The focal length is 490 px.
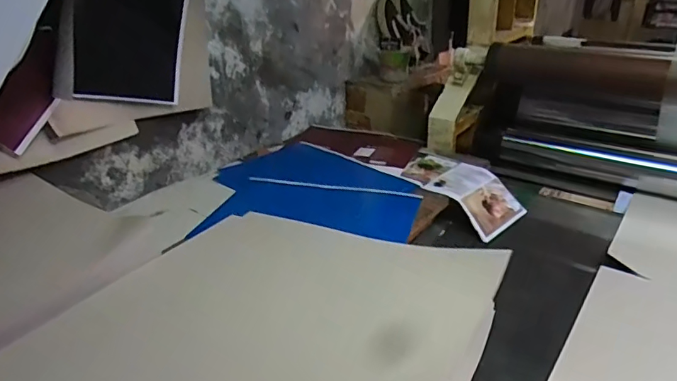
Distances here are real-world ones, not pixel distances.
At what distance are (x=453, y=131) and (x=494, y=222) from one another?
319 mm

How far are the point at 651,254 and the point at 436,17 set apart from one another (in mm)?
1337

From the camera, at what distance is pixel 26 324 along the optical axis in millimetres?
615

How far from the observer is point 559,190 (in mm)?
1357

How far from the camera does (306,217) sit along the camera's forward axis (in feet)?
4.244

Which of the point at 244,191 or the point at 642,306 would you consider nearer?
the point at 642,306

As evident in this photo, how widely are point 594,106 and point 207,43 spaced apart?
1.002 meters

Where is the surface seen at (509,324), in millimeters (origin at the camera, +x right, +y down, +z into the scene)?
(287, 225, 822)

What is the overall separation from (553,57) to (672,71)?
0.862 feet

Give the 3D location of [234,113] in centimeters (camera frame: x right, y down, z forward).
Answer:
(-29.2, -21.7, 138.5)

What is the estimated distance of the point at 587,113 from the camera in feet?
4.264

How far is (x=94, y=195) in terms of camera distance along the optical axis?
1.093 meters

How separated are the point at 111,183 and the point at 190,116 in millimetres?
250

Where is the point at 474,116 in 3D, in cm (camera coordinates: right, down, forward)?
(40.1, -21.9, 145.3)

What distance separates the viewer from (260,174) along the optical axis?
136.0cm

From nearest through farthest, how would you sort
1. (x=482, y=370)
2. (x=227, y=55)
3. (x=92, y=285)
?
(x=92, y=285)
(x=482, y=370)
(x=227, y=55)

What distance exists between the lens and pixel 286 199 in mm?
1329

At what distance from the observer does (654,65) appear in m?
1.099

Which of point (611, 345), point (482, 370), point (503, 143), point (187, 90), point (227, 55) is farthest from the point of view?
point (503, 143)

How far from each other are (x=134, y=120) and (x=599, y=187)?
1217 millimetres

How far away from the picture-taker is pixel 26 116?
2.907 ft

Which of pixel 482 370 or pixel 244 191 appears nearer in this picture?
pixel 482 370

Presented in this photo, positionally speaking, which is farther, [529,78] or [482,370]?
[529,78]
